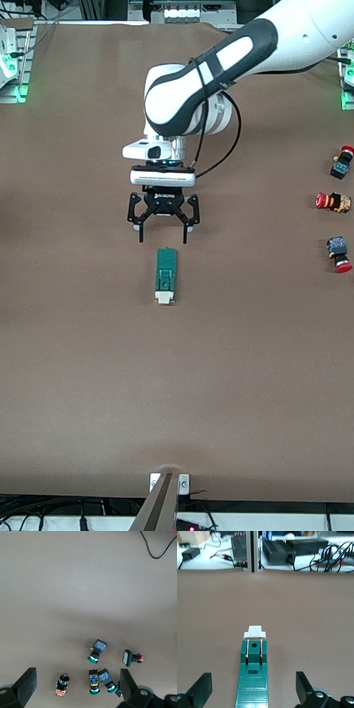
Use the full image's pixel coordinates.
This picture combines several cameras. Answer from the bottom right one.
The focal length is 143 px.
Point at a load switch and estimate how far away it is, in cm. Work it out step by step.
Location: (253, 676)
Opposite edges: (240, 666), (267, 666)
Size in pixels = 267 - 240 = 27 px
Actual size: about 4.2 cm
Distance from the camera = focal length * actual size / size in pixels = 143 * 4.2 / 27 = 22.2 cm
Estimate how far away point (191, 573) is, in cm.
55.1
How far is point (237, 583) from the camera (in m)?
0.485
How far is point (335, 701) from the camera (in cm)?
10.4
